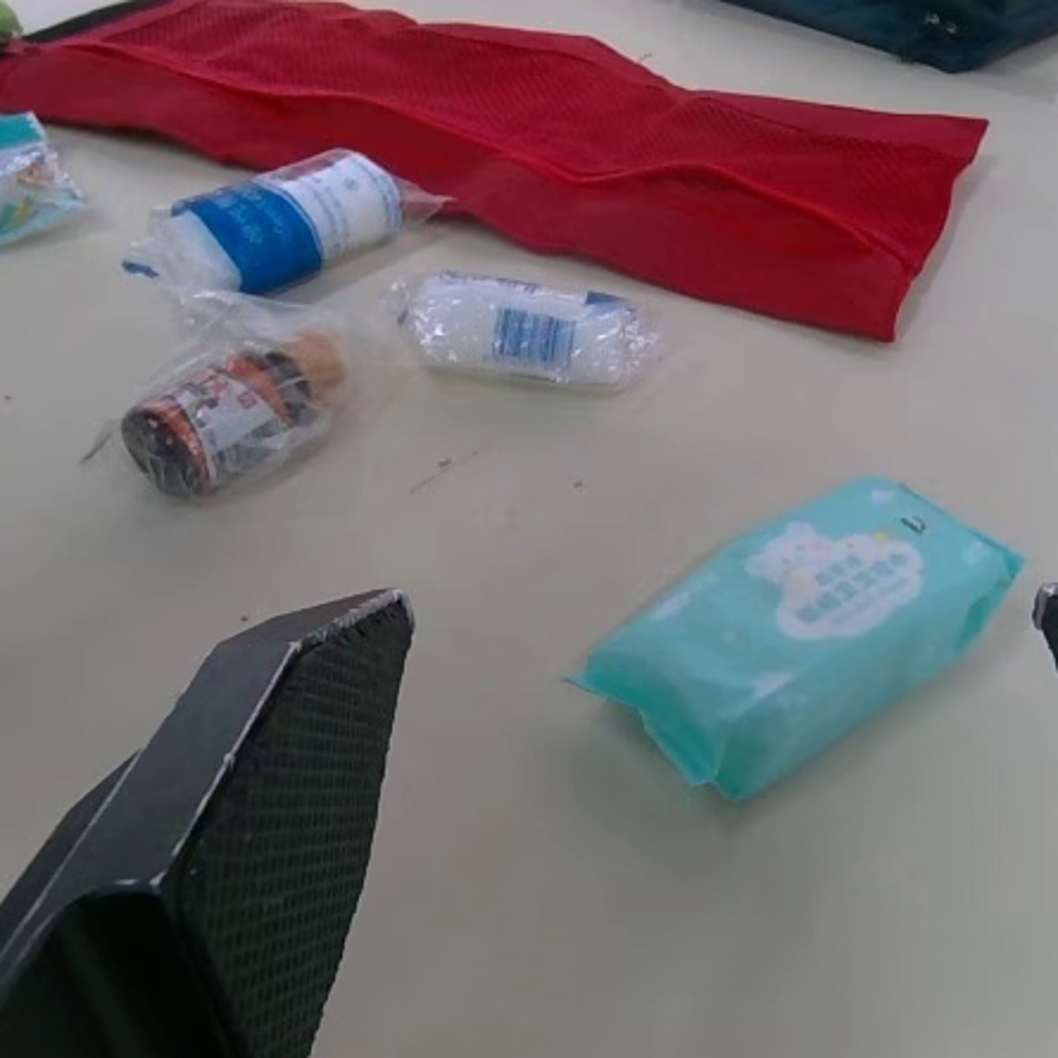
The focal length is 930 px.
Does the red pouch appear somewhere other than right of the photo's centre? No.
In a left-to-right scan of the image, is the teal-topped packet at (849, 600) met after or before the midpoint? After.
